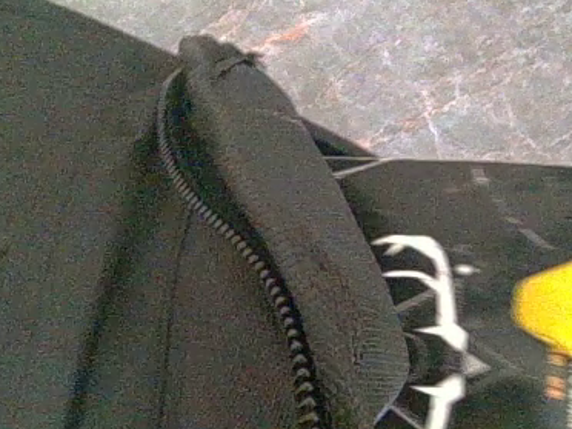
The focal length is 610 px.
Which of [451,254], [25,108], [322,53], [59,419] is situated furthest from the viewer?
[322,53]

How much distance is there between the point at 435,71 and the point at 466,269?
0.30 meters

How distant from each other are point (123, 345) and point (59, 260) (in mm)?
53

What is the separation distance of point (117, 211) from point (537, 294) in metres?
0.20

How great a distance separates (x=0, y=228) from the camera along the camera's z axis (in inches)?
12.04

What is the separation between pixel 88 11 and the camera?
43.5cm

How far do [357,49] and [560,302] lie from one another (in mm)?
320

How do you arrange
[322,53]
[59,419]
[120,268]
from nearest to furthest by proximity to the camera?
[59,419] < [120,268] < [322,53]

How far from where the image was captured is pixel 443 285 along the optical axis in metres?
0.21

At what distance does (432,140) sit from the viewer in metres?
0.46

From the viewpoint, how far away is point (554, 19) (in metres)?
0.50

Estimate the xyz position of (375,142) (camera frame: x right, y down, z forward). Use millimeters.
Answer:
(67, -53, 451)

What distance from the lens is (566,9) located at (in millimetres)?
503

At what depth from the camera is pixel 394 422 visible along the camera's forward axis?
0.20 meters

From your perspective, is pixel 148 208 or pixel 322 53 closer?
pixel 148 208

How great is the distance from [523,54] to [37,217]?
387 millimetres

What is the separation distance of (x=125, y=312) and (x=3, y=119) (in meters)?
0.13

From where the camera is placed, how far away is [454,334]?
7.91 inches

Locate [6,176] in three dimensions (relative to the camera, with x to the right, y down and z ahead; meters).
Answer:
(-0.140, -0.019, 0.318)

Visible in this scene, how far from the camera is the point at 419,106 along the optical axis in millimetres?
462

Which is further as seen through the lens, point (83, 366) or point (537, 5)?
point (537, 5)

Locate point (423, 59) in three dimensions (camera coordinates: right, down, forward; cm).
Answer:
(10.7, -12.0, 47.1)

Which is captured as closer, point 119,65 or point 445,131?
point 119,65
